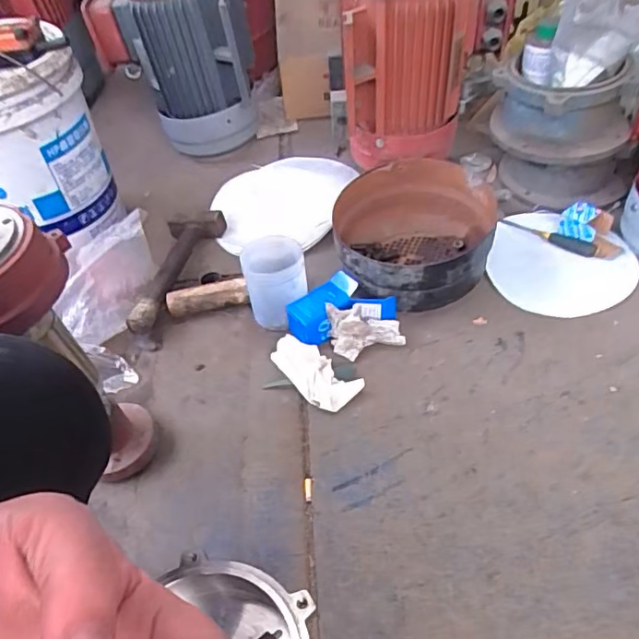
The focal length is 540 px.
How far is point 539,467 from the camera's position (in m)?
0.681

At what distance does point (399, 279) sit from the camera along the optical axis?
2.720 ft

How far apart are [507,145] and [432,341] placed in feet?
1.367

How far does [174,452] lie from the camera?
74.1 cm

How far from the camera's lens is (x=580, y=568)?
0.581m

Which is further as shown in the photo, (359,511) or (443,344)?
(443,344)

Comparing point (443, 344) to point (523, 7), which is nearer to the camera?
point (443, 344)

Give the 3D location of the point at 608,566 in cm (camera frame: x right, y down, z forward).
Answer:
(33.4, 28.6, 57.9)

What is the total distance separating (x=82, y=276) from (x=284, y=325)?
326 mm

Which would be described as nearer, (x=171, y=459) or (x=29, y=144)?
(x=171, y=459)

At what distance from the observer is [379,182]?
991 mm

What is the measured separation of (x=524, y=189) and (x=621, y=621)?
77.4cm

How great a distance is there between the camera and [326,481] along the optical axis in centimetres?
68.6

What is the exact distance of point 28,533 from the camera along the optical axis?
175 millimetres

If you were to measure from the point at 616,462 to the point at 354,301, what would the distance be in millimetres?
425

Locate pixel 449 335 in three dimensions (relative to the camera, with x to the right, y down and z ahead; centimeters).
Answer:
(20.3, 3.2, 85.1)

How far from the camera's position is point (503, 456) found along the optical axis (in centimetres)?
69.3

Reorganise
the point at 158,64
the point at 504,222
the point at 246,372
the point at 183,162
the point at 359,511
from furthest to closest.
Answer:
the point at 183,162, the point at 158,64, the point at 504,222, the point at 246,372, the point at 359,511

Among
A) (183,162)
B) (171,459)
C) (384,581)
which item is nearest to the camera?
(384,581)

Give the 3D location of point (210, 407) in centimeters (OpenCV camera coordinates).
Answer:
(-16.0, 13.6, 79.8)

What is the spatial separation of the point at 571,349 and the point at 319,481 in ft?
1.428

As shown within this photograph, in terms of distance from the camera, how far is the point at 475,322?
86.8 cm

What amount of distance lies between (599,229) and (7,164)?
96.5 centimetres
